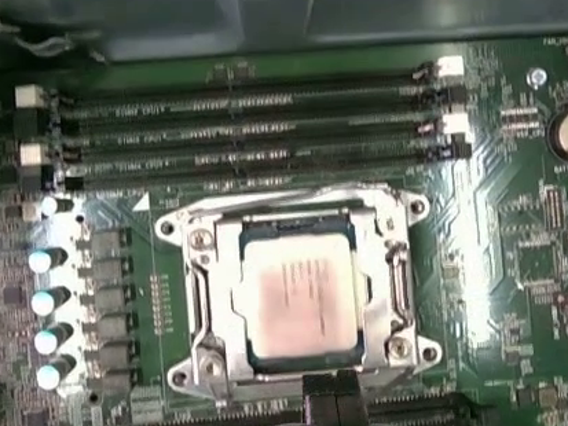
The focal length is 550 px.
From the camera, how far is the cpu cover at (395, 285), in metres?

0.202

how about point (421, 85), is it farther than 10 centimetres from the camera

yes

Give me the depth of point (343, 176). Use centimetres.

20.5

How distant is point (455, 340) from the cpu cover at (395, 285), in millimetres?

34

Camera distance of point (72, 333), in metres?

0.204

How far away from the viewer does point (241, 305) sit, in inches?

7.9

